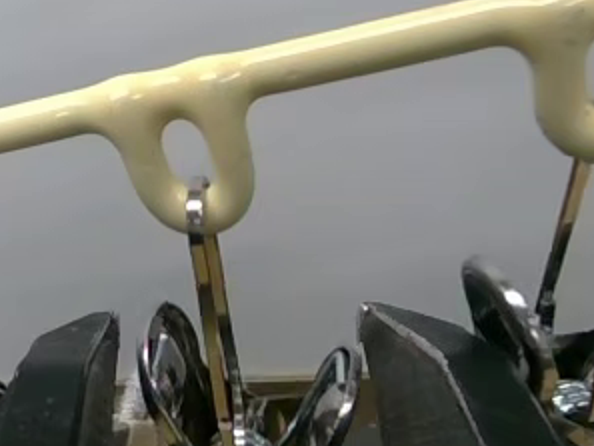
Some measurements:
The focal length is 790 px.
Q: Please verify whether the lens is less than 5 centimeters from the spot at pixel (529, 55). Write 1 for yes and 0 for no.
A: 0
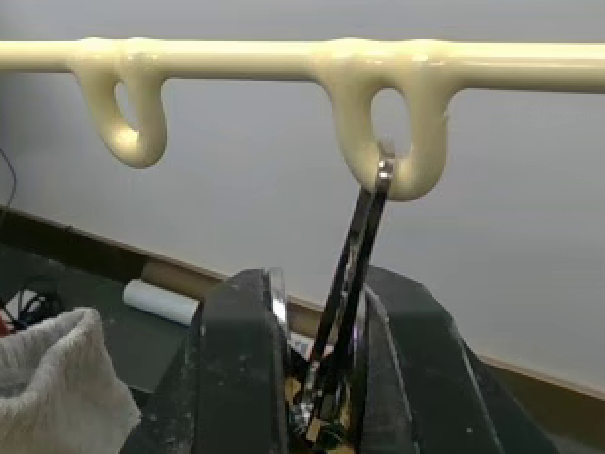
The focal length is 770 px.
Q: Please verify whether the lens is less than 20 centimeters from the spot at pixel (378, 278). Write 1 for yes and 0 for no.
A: 1
